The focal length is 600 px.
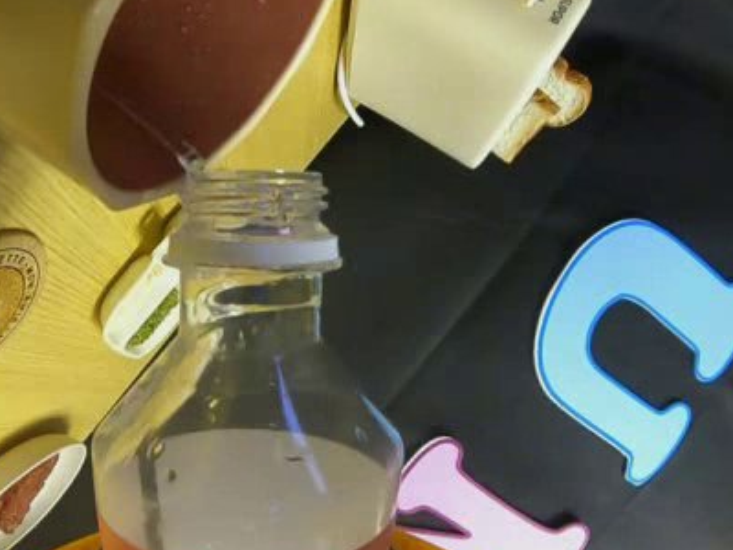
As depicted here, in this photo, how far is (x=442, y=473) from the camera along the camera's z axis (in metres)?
0.660

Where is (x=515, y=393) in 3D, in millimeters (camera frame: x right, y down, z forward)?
(179, 156, 681)

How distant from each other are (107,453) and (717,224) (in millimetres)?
857

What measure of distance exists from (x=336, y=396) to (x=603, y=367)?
2.211 feet

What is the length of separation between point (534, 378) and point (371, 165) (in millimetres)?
346

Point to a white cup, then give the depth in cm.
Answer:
[187, 32], 10.7 cm

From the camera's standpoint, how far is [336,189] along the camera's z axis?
0.695 metres

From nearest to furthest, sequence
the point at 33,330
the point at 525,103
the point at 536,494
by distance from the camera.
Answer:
the point at 33,330
the point at 525,103
the point at 536,494

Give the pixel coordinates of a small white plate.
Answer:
(2, 510)

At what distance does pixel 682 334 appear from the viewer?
0.715m

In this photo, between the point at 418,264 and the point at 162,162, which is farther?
the point at 418,264

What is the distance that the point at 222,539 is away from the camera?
8.8cm

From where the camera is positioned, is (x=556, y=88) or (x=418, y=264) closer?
(x=556, y=88)

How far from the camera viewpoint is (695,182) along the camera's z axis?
0.750 m

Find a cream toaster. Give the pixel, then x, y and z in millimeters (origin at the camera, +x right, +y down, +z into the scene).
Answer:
[460,37], at (71, -185, 382)

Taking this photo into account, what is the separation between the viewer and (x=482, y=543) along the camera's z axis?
2.147 ft

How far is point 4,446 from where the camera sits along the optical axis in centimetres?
30.7

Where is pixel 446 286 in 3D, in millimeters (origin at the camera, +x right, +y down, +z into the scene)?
(93, 15, 690)

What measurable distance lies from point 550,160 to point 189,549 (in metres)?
0.728

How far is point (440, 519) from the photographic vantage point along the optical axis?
65.3 cm
